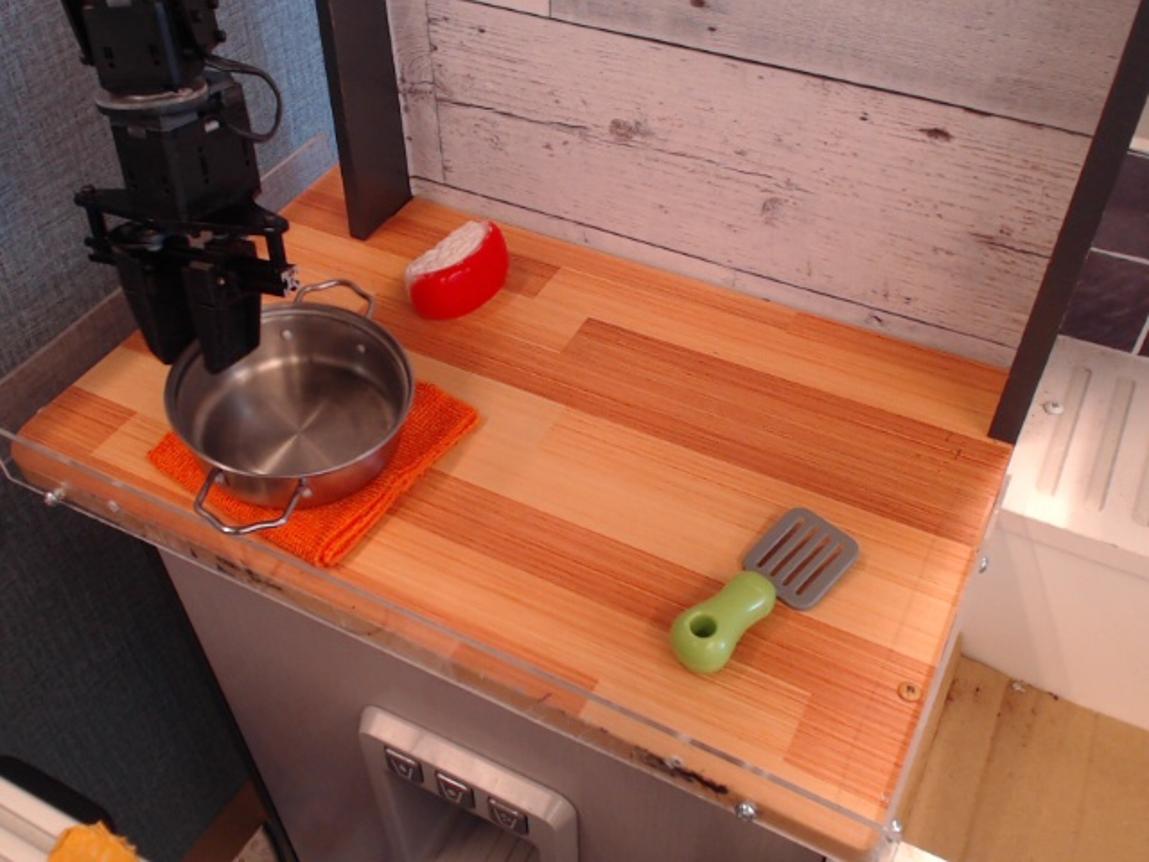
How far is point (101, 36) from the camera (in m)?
0.384
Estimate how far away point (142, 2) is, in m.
0.379
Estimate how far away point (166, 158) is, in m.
0.402
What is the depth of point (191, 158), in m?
0.411
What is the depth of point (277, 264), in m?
0.416
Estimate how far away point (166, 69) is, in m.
0.391
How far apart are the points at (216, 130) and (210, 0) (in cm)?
4.7
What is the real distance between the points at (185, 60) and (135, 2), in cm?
2.7
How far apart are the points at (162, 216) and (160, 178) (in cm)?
1.6
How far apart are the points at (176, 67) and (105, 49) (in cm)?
2.4
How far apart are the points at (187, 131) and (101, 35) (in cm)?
4.2
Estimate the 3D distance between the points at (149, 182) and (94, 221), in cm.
5.3
